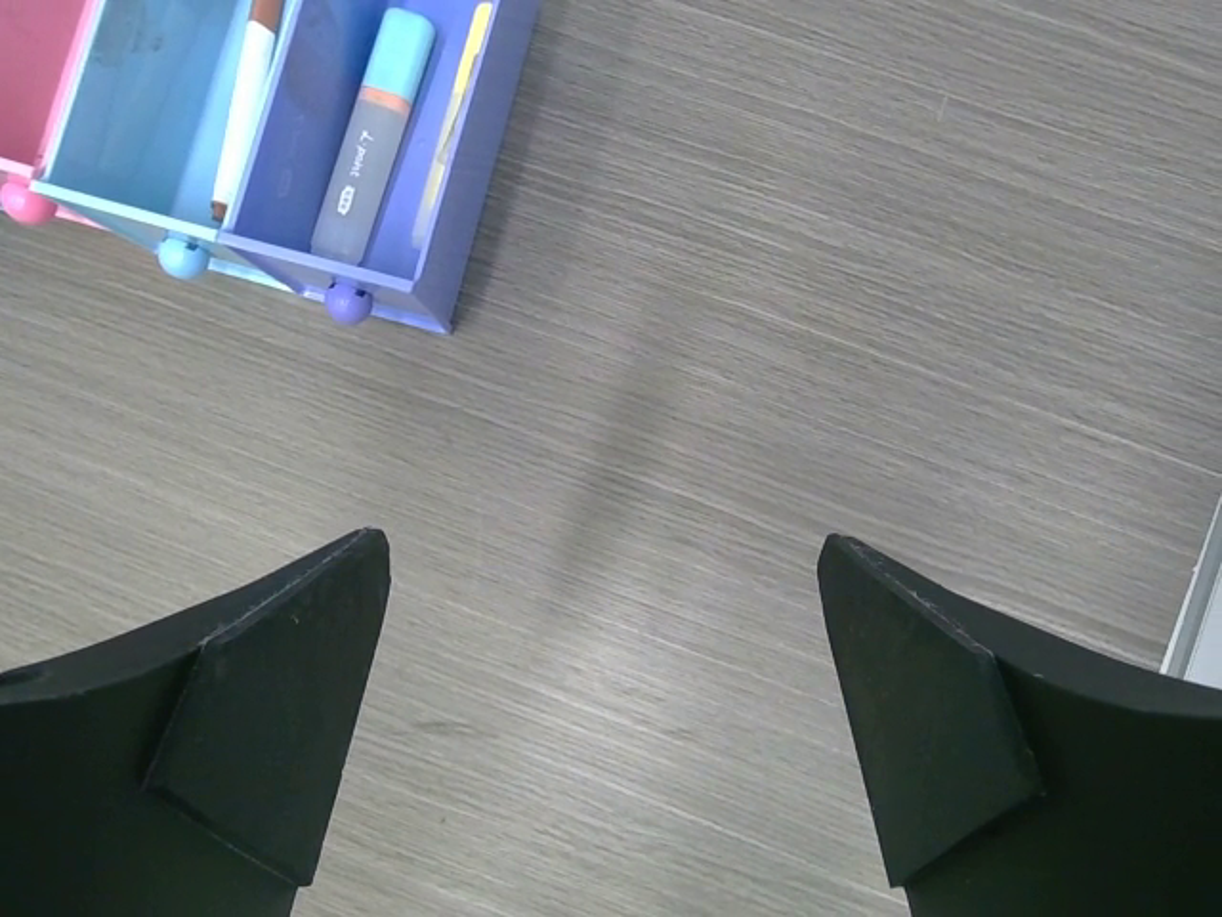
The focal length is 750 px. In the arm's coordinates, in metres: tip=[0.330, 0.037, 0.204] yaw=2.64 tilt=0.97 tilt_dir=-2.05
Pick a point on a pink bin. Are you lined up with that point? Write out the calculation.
Pink bin: pixel (44, 33)
Going straight down, the gripper lands at: (619, 538)
Offset right in the image ≈ -0.265 m
Offset up in the image ≈ 0.230 m
Image right, in the arm's axes = (cos(yaw), sin(yaw)) = (cos(2.64), sin(2.64)) = (-0.877, 0.481)
Image up, in the arm's axes = (-sin(yaw), cos(yaw)) = (-0.481, -0.877)
Move = offset right × image right + offset up × image up = -0.265 × (-0.877, 0.481) + 0.230 × (-0.481, -0.877) = (0.122, -0.329) m
Target = tip + move = (0.330, 0.037) + (0.122, -0.329) = (0.452, -0.292) m
Length of the move = √(0.122² + (-0.329)²) = 0.351 m
Lined up (within 0.02 m)? 0.351 ≥ 0.02, so no
